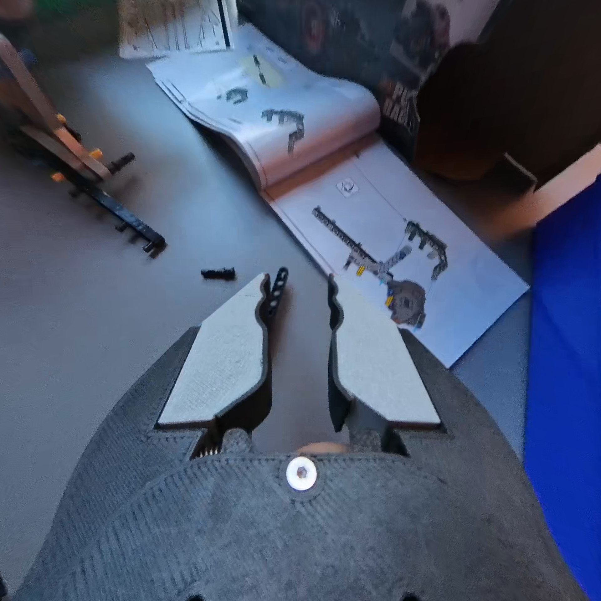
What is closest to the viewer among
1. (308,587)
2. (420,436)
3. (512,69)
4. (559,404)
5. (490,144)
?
(308,587)

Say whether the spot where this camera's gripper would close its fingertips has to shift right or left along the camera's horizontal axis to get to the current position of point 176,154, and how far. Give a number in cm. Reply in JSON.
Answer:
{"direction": "left", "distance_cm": 10.7}

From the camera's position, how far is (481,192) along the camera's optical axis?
9.12 inches

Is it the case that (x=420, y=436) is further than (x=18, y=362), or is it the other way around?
(x=18, y=362)

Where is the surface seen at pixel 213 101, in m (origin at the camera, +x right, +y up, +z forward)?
(-0.080, 0.183, 0.232)

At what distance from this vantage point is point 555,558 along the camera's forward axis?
43 mm

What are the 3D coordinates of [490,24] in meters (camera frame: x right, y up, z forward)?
(0.107, 0.155, 0.141)

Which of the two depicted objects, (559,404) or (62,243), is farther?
(62,243)

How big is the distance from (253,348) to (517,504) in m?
0.07

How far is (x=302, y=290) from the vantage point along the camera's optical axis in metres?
0.19

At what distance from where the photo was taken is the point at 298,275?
19.7cm

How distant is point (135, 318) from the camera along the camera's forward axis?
17.8 cm

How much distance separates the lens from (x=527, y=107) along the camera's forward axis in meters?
0.20

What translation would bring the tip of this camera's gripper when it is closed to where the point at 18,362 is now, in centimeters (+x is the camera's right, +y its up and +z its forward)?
(-18.4, -5.4, 1.2)

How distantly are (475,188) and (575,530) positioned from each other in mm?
245

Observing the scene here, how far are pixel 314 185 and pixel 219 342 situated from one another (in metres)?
0.18

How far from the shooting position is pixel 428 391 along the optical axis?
0.233 feet

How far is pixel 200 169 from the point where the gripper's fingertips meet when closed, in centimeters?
14.5

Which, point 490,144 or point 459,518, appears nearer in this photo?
point 459,518

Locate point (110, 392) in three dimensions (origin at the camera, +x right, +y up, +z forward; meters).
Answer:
(-0.124, -0.060, 0.164)

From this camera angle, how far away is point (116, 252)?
0.626ft

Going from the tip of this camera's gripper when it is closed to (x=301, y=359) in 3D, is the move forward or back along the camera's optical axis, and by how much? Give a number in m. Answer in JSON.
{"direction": "forward", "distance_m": 0.026}

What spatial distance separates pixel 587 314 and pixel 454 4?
20.2 centimetres

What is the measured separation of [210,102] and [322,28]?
115mm

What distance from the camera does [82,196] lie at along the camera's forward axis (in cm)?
20.2

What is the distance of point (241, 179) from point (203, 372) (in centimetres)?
19.0

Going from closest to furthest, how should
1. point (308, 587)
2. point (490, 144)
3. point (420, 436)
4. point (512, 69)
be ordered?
point (308, 587), point (420, 436), point (512, 69), point (490, 144)
